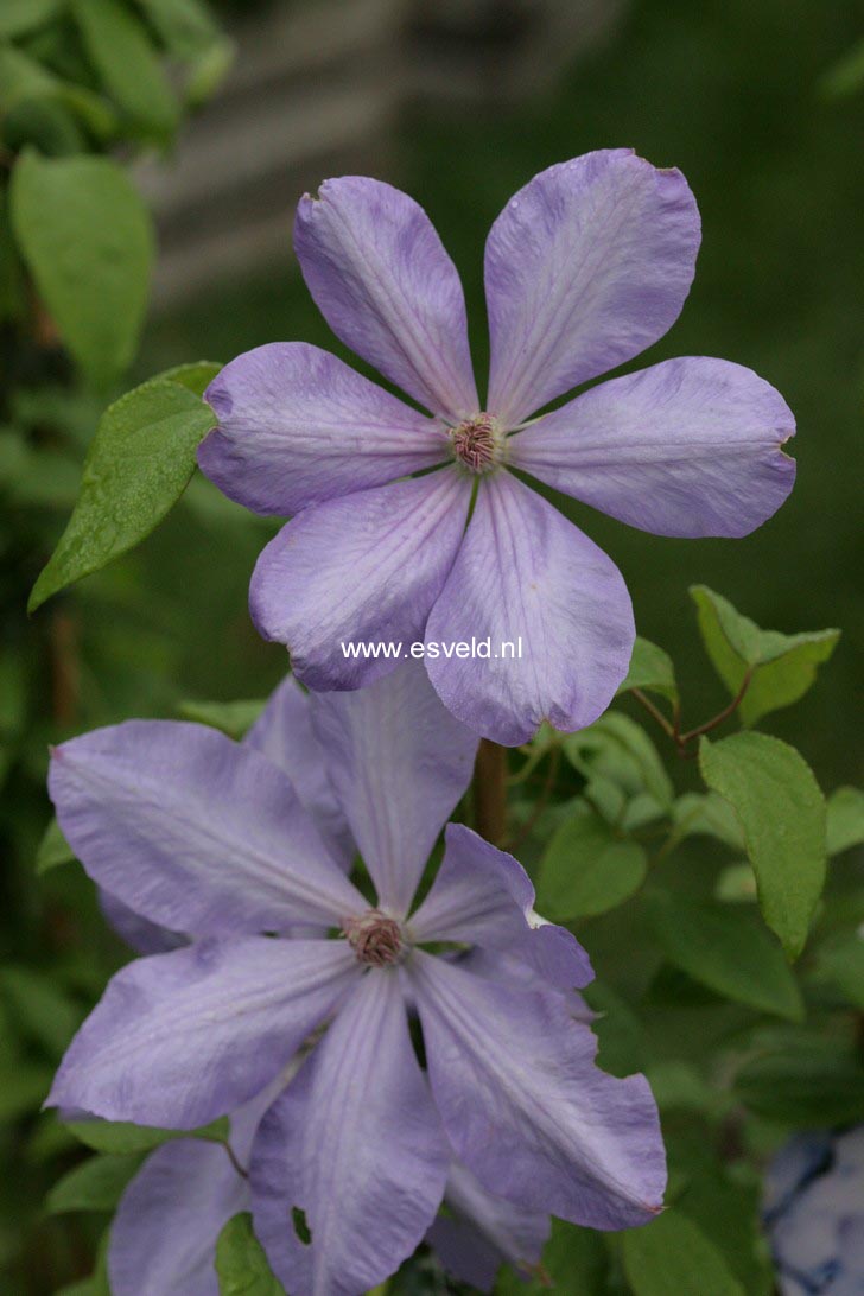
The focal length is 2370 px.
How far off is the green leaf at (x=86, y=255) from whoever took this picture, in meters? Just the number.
0.717
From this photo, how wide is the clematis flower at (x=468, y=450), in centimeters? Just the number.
13.1
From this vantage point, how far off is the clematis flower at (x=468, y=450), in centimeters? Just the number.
51.7
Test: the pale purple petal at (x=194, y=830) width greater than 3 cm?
yes
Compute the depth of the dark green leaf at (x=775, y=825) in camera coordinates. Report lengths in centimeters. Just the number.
51.3
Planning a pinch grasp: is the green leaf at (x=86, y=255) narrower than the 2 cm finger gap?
no
